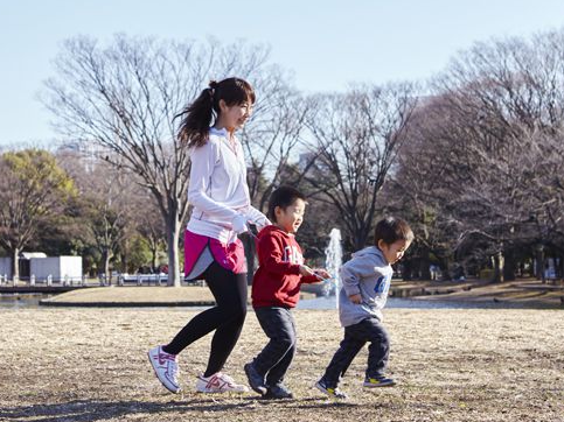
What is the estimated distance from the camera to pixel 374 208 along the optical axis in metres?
39.5

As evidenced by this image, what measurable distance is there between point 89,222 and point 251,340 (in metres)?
41.6

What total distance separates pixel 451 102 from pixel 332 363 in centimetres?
3265

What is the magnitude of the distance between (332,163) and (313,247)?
30.1 ft

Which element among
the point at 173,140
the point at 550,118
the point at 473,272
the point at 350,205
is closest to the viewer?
the point at 173,140

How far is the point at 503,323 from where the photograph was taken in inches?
386

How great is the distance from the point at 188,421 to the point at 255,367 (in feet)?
2.05

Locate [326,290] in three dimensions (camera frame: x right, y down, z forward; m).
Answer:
(1.58, 2.85, 32.99)

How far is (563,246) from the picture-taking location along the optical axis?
31992mm

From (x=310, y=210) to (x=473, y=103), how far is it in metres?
13.4

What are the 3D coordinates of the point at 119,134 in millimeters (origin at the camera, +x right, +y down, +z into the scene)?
(-5072, -2390, 28777)

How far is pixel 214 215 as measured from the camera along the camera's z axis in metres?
4.39

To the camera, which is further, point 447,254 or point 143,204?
point 143,204

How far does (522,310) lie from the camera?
13830 millimetres

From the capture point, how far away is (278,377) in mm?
4301

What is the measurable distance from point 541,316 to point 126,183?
37491 mm

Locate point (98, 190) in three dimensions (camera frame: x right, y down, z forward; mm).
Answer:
(-9581, -1068, 48109)

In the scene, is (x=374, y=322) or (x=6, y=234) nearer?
(x=374, y=322)

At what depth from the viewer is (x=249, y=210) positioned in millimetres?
4529

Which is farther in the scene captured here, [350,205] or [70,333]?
[350,205]

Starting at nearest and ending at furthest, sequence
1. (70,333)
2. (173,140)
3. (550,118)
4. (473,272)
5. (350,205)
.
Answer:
(70,333) < (173,140) < (550,118) < (350,205) < (473,272)

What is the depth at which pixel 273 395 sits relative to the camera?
4277mm

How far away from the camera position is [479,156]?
3501cm
